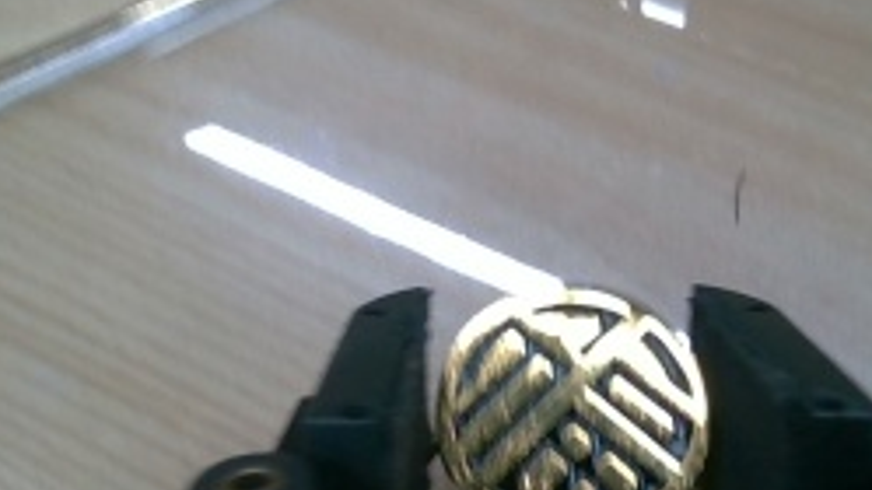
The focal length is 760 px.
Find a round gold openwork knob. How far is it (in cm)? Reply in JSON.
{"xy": [572, 407], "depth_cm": 7.9}
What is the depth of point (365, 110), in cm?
14.8
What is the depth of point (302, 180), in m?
0.142
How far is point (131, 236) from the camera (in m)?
0.138
